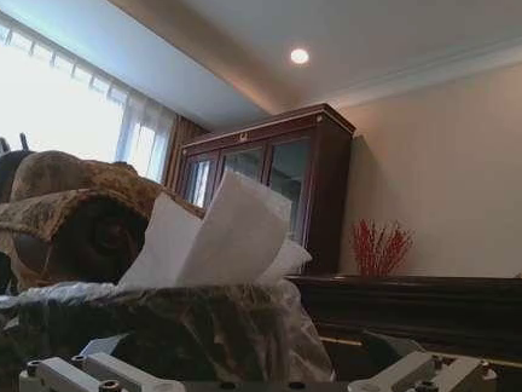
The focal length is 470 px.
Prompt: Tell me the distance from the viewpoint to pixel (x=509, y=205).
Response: 2.81 m.

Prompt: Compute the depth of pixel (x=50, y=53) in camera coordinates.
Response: 3.66 m.

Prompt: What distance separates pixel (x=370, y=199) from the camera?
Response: 3.42 m.

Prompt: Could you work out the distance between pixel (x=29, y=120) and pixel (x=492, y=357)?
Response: 3.63 m.

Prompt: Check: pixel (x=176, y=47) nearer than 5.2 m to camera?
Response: Yes.

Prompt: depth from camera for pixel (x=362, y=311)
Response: 0.78 m.

